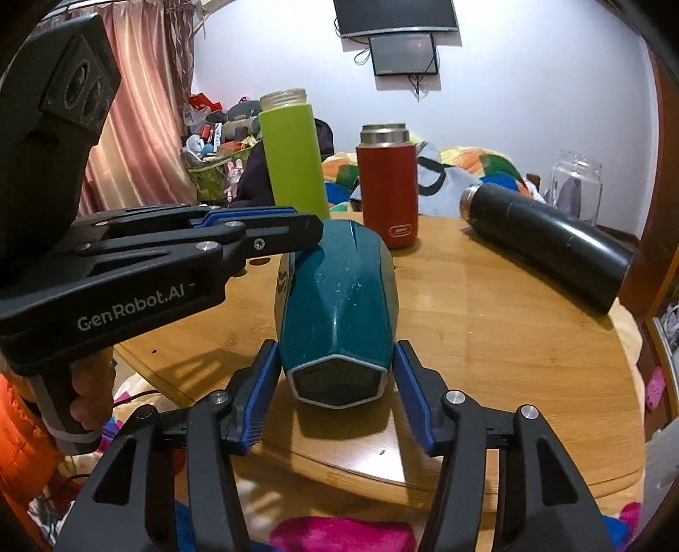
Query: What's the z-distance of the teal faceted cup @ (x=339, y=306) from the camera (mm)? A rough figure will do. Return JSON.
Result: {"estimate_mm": 102}
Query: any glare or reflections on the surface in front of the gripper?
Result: Yes, there's a bright patch of reflected light near the front edge.
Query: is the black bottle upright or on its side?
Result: The black bottle is lying on its side.
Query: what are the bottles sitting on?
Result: They're on a light brown wooden table with a rounded edge.
